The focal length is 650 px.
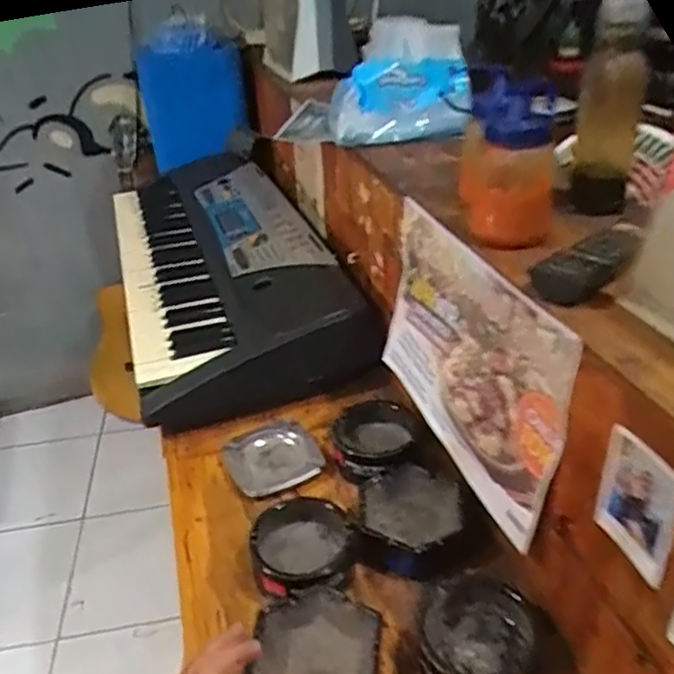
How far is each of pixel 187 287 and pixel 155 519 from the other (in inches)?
41.38

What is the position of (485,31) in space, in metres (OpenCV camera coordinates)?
(0.511, -1.052, 2.226)

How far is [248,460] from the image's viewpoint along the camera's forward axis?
0.799 metres

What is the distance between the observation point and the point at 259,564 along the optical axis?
2.123 feet

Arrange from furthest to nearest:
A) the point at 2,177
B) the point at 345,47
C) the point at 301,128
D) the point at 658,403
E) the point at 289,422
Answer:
the point at 2,177
the point at 345,47
the point at 301,128
the point at 289,422
the point at 658,403

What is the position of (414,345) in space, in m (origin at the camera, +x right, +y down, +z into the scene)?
(0.091, 0.010, 0.757)

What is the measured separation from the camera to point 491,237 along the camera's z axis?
0.610 meters

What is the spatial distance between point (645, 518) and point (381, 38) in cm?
76.4

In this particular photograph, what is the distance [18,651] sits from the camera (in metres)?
1.601

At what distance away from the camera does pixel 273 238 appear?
3.603 ft

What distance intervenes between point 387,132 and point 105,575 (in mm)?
1455

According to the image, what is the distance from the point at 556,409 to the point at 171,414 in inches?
20.68

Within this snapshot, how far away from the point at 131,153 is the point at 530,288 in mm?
2202

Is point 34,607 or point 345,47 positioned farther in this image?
point 34,607

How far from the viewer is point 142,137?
223.3 cm

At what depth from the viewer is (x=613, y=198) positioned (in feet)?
2.098

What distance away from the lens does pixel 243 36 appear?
1988 millimetres

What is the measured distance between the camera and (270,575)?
2.054 feet

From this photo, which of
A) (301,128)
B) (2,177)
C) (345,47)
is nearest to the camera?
(301,128)

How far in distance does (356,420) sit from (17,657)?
133.4 cm

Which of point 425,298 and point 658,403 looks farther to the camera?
point 425,298

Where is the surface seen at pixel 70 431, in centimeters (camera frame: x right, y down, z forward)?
(-93.5, 33.2, 226.6)

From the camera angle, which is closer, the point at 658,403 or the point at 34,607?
the point at 658,403
